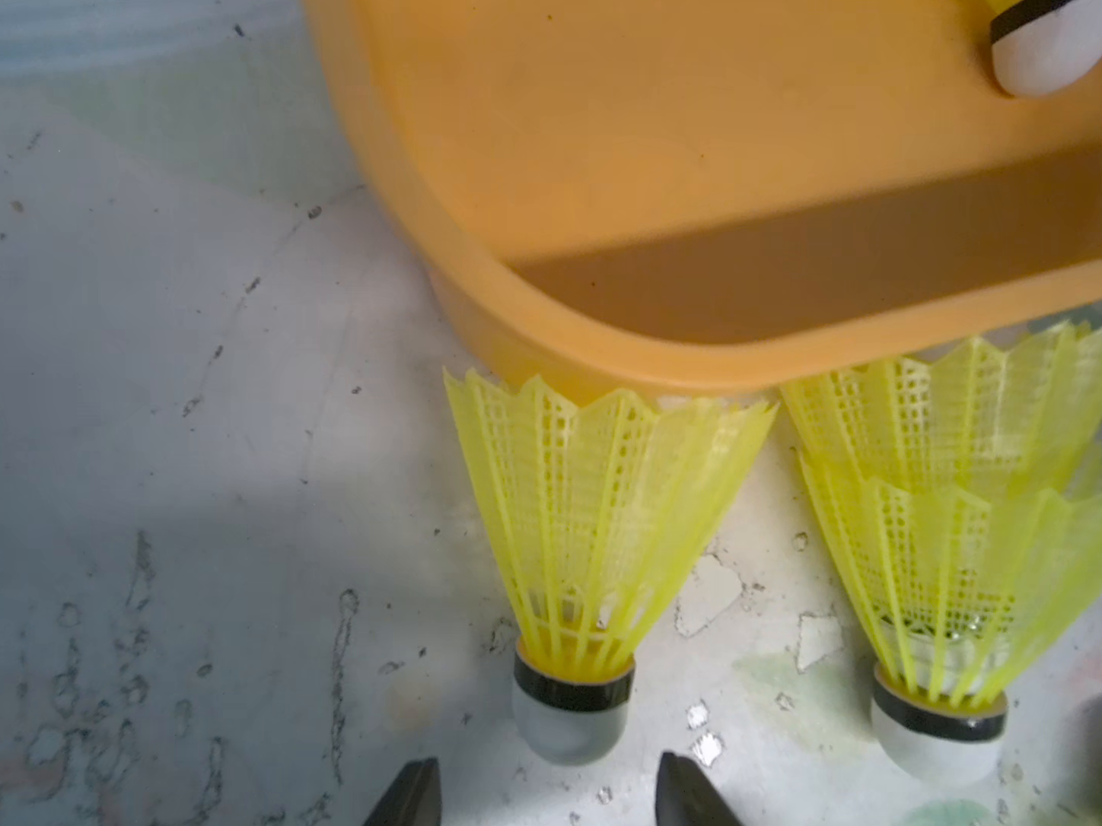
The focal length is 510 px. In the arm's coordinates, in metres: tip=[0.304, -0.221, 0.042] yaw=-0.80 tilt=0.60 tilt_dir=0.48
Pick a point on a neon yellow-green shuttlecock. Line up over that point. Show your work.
Neon yellow-green shuttlecock: at (987, 420)
Spot straight below the gripper: (533, 732)
Gap right in the image ≈ 0.086 m
Gap up in the image ≈ 0.061 m
Image right, in the arm's axes = (cos(yaw), sin(yaw)) = (cos(-0.80), sin(-0.80)) = (0.697, -0.717)
Image up, in the arm's axes = (-sin(yaw), cos(yaw)) = (0.717, 0.697)
Move = gap right · image right + gap up · image up = 0.086 · (0.697, -0.717) + 0.061 · (0.717, 0.697) = (0.104, -0.019) m
New position = tip + move = (0.304, -0.221) + (0.104, -0.019) = (0.408, -0.240) m
Length of the move = √(0.104² + (-0.019)²) = 0.106 m
Lined up before the move (within 0.02 m)? 0.106 ≥ 0.02, so no
